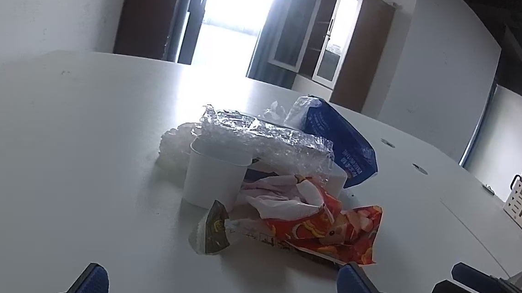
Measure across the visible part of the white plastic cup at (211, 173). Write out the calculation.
Real size ~ 5.5 cm
Edge pixels: (187, 168), (241, 181)
Size in the image = sqrt((241 - 187)**2 + (181 - 168)**2) = 56 px
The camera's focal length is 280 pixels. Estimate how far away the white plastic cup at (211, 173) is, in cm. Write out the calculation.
Depth = focal length * real size / size in the image = 280 * 5.5 / 56 = 27.5 cm
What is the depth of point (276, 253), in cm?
25.6
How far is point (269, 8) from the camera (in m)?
2.786
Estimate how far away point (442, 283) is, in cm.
14.3
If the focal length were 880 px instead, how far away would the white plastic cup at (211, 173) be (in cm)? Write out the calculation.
Depth = focal length * real size / size in the image = 880 * 5.5 / 56 = 86.4 cm
